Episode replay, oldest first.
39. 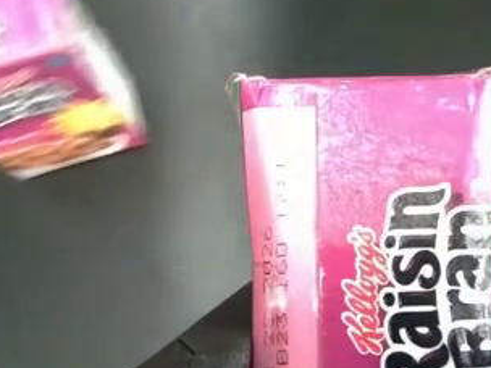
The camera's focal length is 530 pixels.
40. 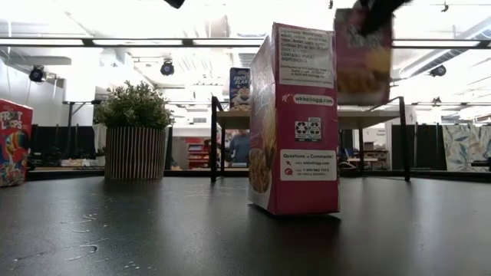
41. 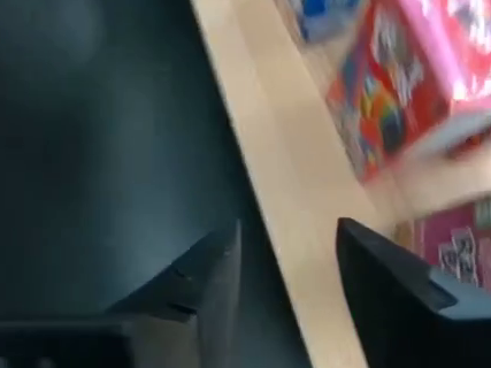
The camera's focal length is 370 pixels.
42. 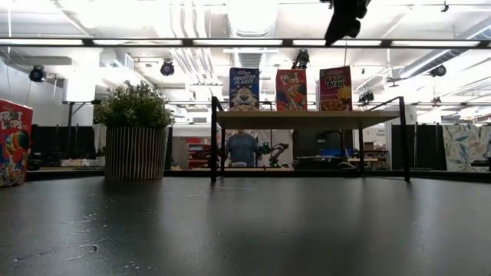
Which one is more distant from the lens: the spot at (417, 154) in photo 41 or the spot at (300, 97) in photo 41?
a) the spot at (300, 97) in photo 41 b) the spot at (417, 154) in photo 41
a) the spot at (300, 97) in photo 41
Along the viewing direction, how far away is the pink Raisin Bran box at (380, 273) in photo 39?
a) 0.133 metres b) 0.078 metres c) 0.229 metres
b) 0.078 metres
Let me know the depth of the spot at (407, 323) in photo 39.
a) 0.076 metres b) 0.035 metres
a) 0.076 metres
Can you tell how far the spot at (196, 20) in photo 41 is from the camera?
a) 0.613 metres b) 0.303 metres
b) 0.303 metres
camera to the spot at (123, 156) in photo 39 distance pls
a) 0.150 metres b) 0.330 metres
b) 0.330 metres
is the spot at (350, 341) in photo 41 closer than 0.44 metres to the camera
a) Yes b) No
a) Yes
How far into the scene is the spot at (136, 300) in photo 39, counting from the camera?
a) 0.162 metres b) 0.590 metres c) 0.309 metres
c) 0.309 metres
